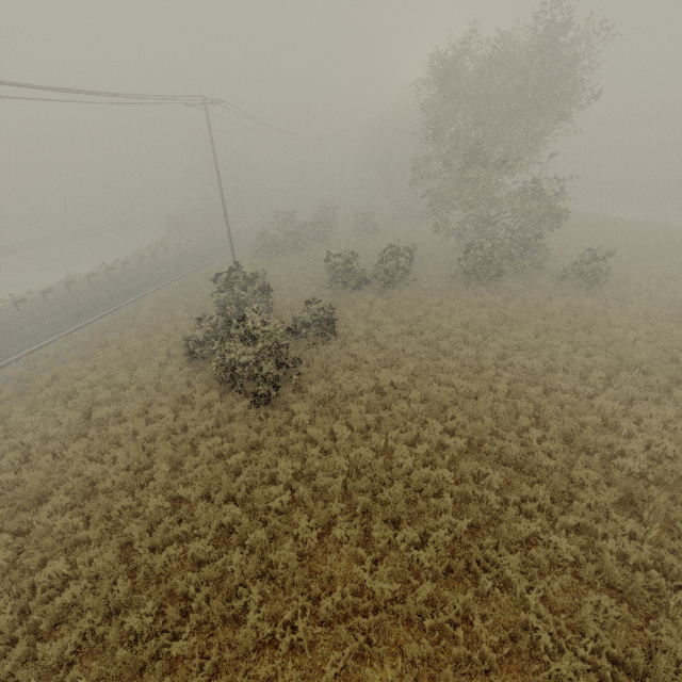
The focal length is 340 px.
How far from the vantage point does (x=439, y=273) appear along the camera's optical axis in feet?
77.8

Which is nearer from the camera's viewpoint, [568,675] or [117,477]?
[568,675]

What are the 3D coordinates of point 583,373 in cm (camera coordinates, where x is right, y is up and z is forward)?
(892, -120, 1255)

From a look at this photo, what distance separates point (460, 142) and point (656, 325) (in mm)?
14701

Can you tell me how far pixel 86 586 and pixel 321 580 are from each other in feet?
16.1

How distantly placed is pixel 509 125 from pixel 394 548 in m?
22.5

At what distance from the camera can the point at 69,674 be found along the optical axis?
5.82m

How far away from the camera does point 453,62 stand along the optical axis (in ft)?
63.3

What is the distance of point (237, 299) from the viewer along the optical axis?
17359 mm

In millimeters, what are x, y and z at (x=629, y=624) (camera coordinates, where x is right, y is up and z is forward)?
(5201, -5124, 6152)

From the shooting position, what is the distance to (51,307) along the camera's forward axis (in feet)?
77.7

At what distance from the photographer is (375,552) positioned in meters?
7.63

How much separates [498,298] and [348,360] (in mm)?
10128

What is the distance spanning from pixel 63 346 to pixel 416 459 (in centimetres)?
1812

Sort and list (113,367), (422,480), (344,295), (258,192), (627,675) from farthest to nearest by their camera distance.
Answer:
(258,192) → (344,295) → (113,367) → (422,480) → (627,675)

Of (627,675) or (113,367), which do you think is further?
(113,367)

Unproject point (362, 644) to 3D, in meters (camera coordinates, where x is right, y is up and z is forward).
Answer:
(0.39, -5.38, 6.05)

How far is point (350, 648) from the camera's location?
19.7 ft

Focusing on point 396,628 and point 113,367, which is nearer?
point 396,628

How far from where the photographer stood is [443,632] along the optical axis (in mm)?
6262

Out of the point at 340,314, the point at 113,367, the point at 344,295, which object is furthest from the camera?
the point at 344,295

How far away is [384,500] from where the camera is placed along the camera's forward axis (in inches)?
335
